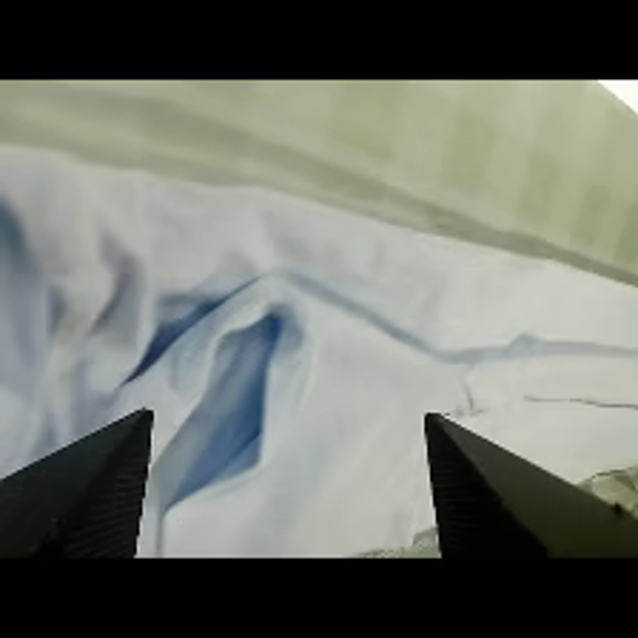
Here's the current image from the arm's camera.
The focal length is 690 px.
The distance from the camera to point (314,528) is 33.6 cm.
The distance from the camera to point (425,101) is 30.0 cm.
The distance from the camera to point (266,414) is 28.7 cm.
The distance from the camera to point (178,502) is 26.9 cm.
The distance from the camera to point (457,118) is 31.8 cm.
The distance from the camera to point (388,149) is 29.4 cm.
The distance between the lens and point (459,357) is 38.0 cm.
